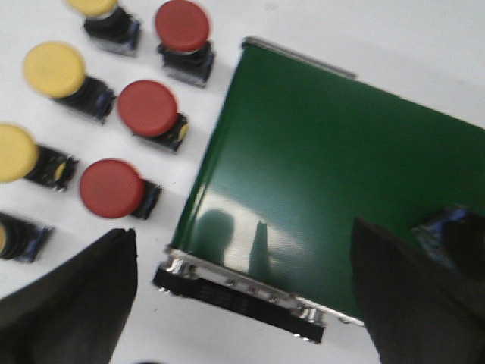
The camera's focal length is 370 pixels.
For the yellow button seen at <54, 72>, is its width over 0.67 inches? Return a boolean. True
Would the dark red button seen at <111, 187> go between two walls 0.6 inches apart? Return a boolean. False
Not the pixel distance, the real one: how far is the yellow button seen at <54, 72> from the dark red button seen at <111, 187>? Approx. 3.2 inches.
